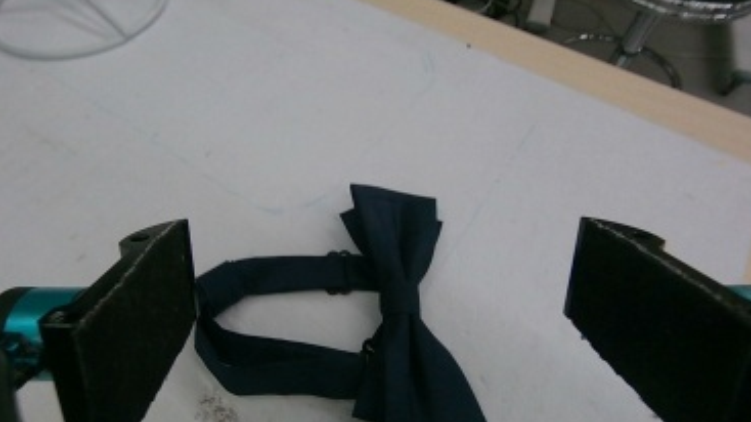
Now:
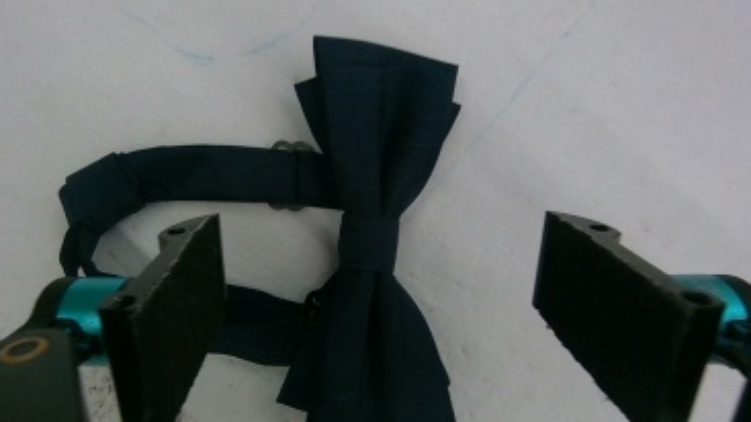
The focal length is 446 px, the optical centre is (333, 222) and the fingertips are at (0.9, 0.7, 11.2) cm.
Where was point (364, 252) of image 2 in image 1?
[399, 302]
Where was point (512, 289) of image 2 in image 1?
[506, 333]
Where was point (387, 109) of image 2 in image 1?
[398, 222]
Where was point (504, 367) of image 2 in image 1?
[515, 389]
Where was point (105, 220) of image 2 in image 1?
[220, 304]
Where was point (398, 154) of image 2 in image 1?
[409, 246]
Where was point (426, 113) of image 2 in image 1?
[423, 223]
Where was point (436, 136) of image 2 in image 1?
[432, 236]
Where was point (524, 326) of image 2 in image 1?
[522, 358]
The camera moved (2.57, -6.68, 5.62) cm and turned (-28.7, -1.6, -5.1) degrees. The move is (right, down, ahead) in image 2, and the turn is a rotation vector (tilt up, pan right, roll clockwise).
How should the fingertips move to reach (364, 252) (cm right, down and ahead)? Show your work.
Match in image 1: (399, 302)
Lens distortion: small
Without the rotation = (399, 302) rotated by (28.7, 1.6, 5.1) degrees = (417, 79)
Parallax in y = 79 − 252 = -173 px
Pixels from centre = 79 − 222 = -143 px
Depth = (focal length × move down − pixels from centre × move ahead) ÷ parallax = (446 × (-6.68) − (-143) × 5.62) ÷ (-173) = (-2979.28 − (-803.66)) ÷ (-173) = -2175.62 ÷ (-173) = 12.6 cm
Right of the camera = (x − centre x) × depth ÷ focal length = (364 − 333) × 12.6 ÷ 446 = 0.9 cm
Down from the camera = (y − centre y) × depth ÷ focal length = (252 − 222) × 12.6 ÷ 446 = 0.8 cm
From the fingertips = (right, down, depth) − fingertips = (0.9, 0.8, 12.6) − (0.9, 0.7, 11.2) = (0.0, 0.1, 1.4) cm
If I closed now, would that point be between the fingertips? maybe
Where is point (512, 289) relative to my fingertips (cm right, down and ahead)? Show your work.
Match in image 1: (506, 333)
Lens distortion: small
Without the rotation = (506, 333) rotated by (28.7, 1.6, 5.1) degrees = (519, 121)
Parallax in y = 121 − 289 = -168 px
Pixels from centre = 121 − 222 = -101 px
Depth = (focal length × move down − pixels from centre × move ahead) ÷ parallax = (446 × (-6.68) − (-101) × 5.62) ÷ (-168) = (-2979.28 − (-567.62)) ÷ (-168) = -2411.66 ÷ (-168) = 14.4 cm
Right of the camera = (x − centre x) × depth ÷ focal length = (512 − 333) × 14.4 ÷ 446 = 5.8 cm
Down from the camera = (y − centre y) × depth ÷ focal length = (289 − 222) × 14.4 ÷ 446 = 2.2 cm
From the fingertips = (right, down, depth) − fingertips = (5.8, 2.2, 14.4) − (0.9, 0.7, 11.2) = (4.9, 1.5, 3.2) cm
If I closed now, would that point be between the fingertips? no
